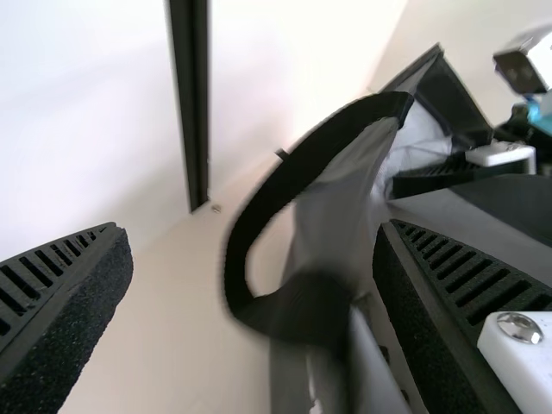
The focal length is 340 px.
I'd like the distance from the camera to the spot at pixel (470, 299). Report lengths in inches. 3.1
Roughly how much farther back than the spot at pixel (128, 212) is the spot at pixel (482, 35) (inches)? 7.0
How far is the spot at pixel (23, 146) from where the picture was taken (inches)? 9.8
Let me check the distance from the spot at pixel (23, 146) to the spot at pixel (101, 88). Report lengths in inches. 2.8
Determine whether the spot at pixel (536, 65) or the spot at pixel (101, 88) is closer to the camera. spot at pixel (536, 65)
